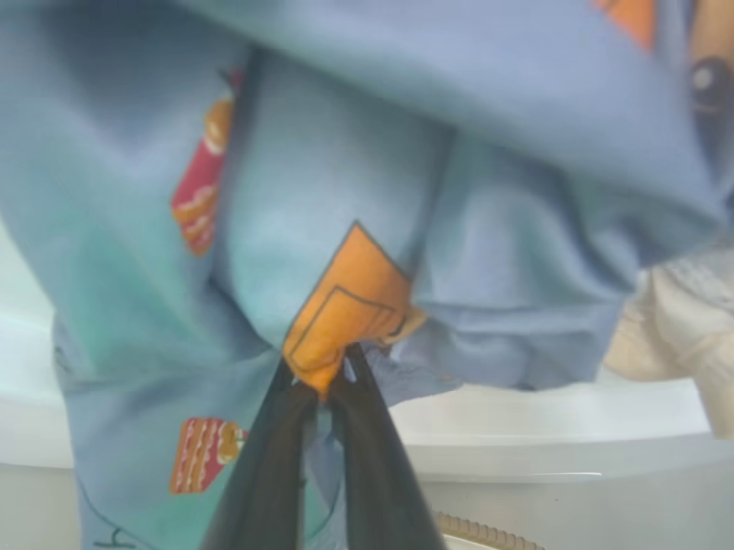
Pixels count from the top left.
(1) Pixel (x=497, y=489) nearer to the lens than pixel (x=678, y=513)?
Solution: yes
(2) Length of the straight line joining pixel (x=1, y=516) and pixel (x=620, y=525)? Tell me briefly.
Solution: 59.0 centimetres
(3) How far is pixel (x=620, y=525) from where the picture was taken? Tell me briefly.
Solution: Estimated at 43.8 centimetres.
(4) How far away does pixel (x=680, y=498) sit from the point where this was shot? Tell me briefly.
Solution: 48.7 centimetres, roughly.
